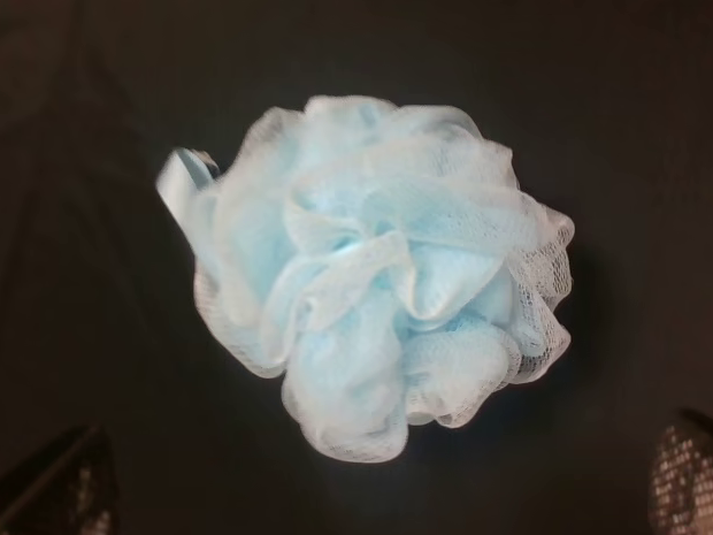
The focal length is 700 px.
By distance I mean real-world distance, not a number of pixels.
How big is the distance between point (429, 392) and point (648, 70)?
0.183 m

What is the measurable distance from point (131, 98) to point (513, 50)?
0.174 metres

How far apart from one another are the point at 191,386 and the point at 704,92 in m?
0.274

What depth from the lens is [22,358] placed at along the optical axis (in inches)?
13.19

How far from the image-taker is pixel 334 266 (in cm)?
23.7

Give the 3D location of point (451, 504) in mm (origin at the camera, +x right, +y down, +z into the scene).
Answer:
(46, 115, 343)

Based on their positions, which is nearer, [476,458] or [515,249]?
[515,249]

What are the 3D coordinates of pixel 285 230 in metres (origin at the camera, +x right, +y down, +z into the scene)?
(-0.025, -0.013, 0.245)

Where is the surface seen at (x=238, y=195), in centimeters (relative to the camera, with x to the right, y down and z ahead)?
(-4.3, -2.6, 25.6)

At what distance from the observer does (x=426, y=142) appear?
0.835 ft

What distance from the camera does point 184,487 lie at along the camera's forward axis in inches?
13.46

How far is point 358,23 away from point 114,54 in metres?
0.110

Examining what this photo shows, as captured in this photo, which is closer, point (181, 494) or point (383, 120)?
point (383, 120)

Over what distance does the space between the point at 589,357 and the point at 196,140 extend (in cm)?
21.1

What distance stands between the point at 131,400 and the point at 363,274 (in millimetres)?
162

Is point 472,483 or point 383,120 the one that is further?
point 472,483

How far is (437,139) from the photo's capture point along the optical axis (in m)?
0.257

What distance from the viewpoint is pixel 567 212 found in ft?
1.075

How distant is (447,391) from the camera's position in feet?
0.834

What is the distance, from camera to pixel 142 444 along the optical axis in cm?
34.0

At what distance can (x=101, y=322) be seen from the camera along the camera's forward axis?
33.3 cm
